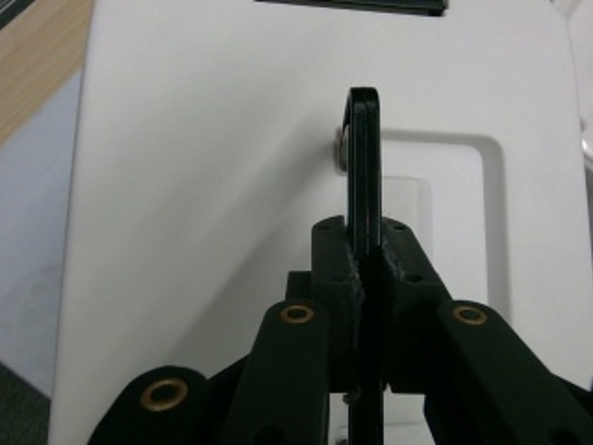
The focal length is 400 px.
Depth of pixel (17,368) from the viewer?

Approximately 0.274 meters.

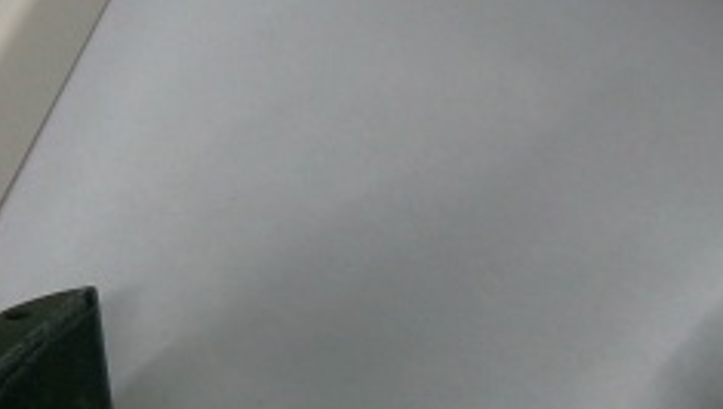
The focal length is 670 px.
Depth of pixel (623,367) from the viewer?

Approximately 0.102 meters.

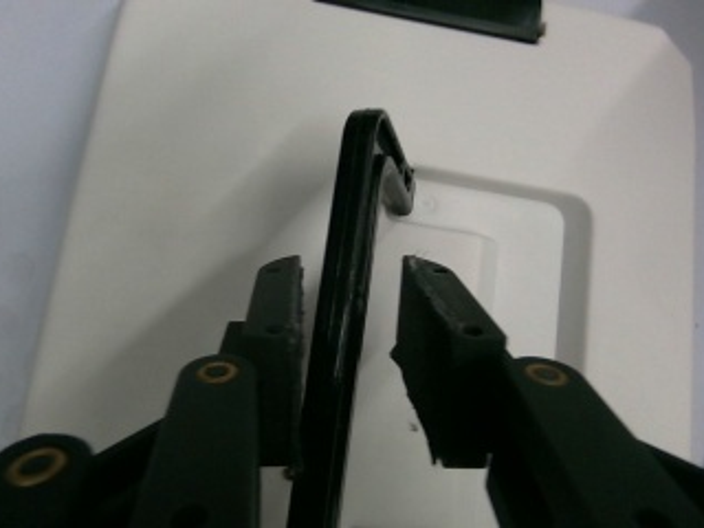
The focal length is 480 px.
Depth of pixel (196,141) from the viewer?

Approximately 0.127 meters.

